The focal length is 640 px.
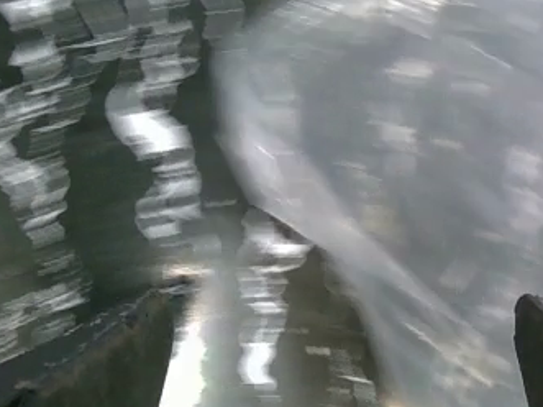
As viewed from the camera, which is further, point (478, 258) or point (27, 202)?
point (478, 258)

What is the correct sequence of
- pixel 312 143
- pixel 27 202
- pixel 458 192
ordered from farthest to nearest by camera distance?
pixel 458 192, pixel 312 143, pixel 27 202

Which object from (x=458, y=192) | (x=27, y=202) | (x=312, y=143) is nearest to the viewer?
(x=27, y=202)

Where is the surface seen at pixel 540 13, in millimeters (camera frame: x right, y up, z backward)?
(161, 114, -368)

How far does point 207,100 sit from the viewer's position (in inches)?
11.80

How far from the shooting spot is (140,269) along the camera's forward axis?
11.20 inches

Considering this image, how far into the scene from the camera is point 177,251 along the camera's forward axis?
0.290 metres

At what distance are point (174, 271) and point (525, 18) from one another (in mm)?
248

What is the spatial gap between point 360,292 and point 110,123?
0.141 meters

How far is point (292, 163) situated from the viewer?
1.019 ft

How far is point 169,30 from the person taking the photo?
29.7 cm

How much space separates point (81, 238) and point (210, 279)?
57 millimetres

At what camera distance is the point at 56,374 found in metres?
0.097

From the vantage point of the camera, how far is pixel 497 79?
0.354 metres

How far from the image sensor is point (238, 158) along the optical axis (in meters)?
0.302

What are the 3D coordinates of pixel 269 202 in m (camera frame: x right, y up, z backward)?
(0.000, 0.000, -0.306)

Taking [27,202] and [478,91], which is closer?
[27,202]

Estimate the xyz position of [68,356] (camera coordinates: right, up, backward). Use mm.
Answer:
(-32, -24, -105)

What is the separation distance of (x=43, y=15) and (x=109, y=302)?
122mm

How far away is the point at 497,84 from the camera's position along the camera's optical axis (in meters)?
0.354

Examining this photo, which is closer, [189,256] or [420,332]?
[189,256]

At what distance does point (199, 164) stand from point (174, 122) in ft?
0.071

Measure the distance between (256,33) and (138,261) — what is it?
12.0 centimetres
